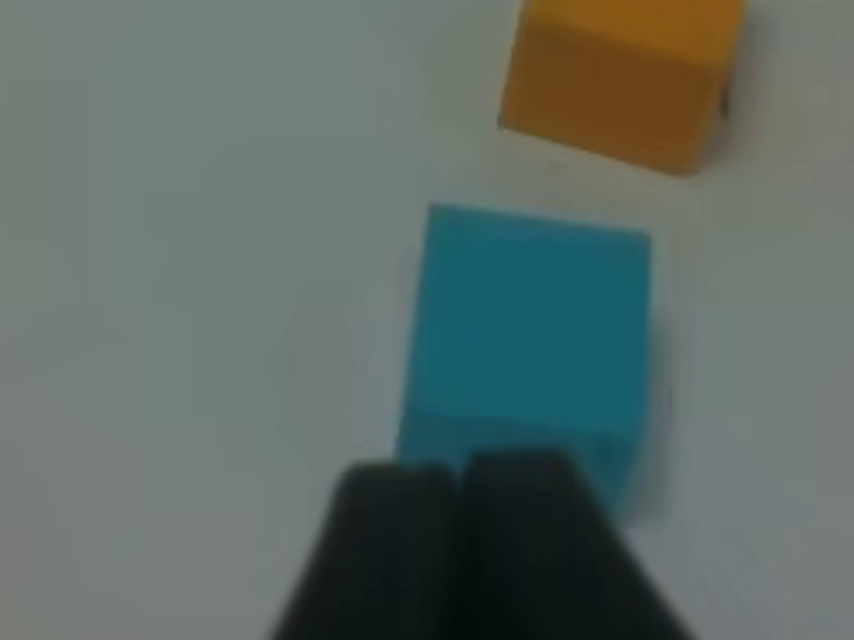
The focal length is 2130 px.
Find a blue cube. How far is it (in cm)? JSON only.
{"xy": [530, 340], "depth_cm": 35.7}
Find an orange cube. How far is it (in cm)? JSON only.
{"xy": [631, 15], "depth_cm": 40.0}
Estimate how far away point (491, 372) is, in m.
0.353
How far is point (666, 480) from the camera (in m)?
0.385
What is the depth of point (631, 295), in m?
0.364
